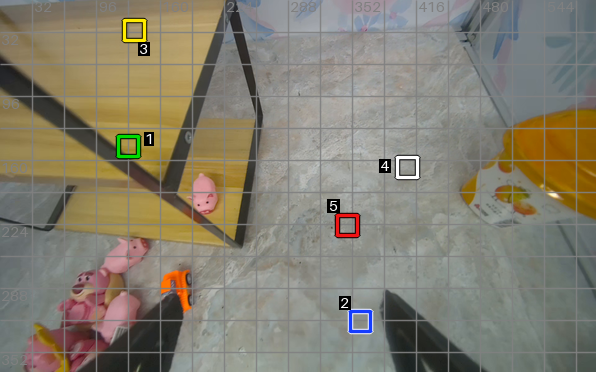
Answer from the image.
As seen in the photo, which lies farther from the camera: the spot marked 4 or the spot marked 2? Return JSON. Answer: {"value": "spot marked 4"}
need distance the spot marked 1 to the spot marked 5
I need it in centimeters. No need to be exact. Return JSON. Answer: {"value_cm": 24}
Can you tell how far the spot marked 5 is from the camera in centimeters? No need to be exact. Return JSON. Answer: {"value_cm": 27}
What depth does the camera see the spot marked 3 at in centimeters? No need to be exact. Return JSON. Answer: {"value_cm": 19}
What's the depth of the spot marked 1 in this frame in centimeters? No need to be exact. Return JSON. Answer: {"value_cm": 13}
